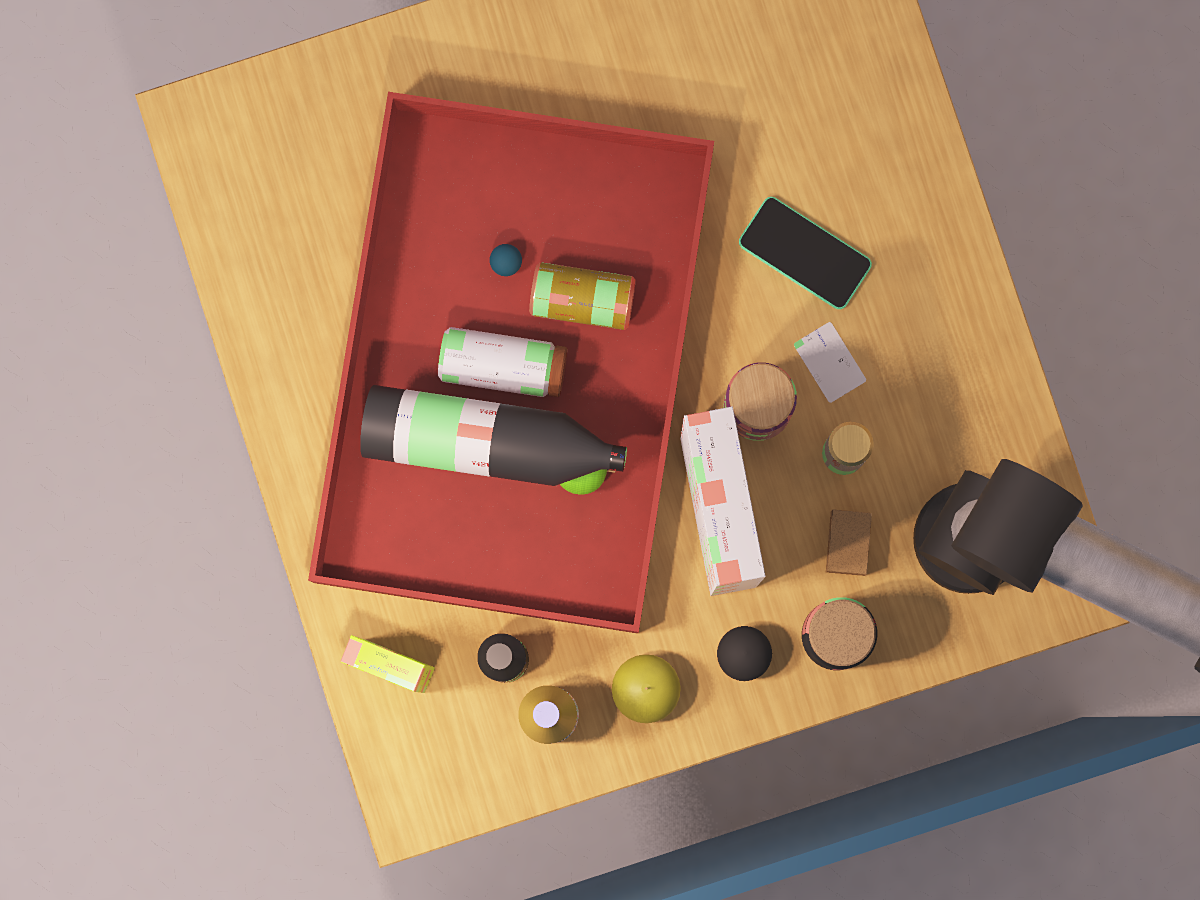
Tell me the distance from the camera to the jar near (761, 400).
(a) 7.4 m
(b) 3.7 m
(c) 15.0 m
b
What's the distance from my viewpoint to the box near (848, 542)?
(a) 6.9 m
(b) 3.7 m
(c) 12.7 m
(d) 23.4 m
b
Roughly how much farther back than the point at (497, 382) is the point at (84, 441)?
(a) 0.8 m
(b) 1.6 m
a
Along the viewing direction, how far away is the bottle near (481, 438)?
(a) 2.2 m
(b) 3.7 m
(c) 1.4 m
b
